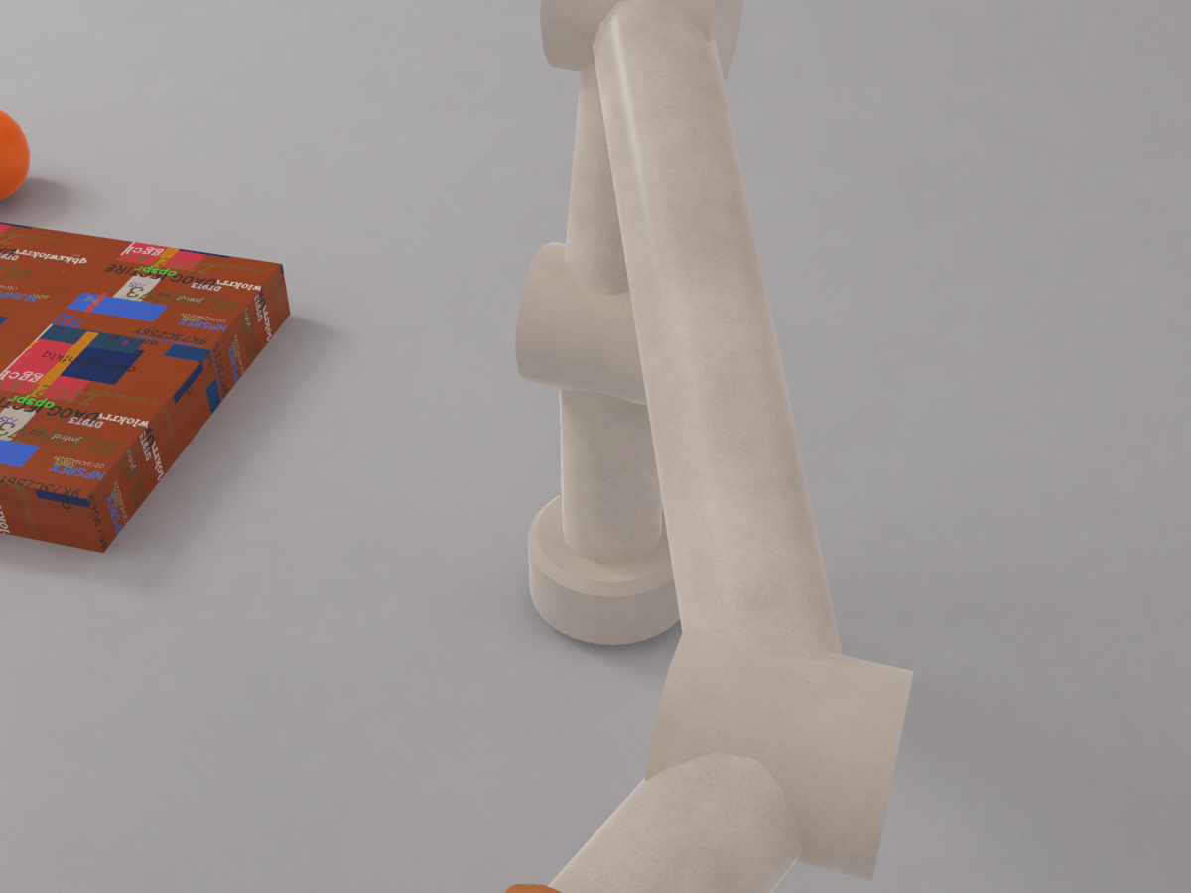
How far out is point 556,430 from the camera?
0.698 metres

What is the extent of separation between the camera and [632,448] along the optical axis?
539 millimetres

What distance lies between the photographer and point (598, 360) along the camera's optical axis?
505 millimetres

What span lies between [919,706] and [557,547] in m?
0.155

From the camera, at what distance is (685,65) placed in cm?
44.6

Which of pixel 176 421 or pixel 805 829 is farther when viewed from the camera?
pixel 176 421

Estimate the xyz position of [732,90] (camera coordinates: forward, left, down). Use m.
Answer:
(0.991, -0.094, -0.244)

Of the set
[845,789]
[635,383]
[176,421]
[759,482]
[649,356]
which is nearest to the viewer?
[845,789]

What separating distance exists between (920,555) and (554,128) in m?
0.442

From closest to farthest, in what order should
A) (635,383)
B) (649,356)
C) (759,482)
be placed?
1. (759,482)
2. (649,356)
3. (635,383)

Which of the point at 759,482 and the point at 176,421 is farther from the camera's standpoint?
the point at 176,421

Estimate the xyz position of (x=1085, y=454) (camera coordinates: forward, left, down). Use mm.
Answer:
(682, -231, 4)

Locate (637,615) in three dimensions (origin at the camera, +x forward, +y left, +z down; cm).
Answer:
(57.4, -1.7, 6.7)

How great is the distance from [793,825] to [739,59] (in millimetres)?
786

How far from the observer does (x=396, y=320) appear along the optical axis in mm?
772

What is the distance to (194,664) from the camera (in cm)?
58.0

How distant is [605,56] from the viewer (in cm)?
46.0

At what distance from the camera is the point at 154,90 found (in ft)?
3.259

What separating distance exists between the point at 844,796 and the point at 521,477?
1.163 feet

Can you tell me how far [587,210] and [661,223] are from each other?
8.2cm

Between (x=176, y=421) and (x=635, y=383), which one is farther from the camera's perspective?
(x=176, y=421)

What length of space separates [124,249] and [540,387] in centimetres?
23.8

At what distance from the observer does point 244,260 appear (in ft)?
2.486
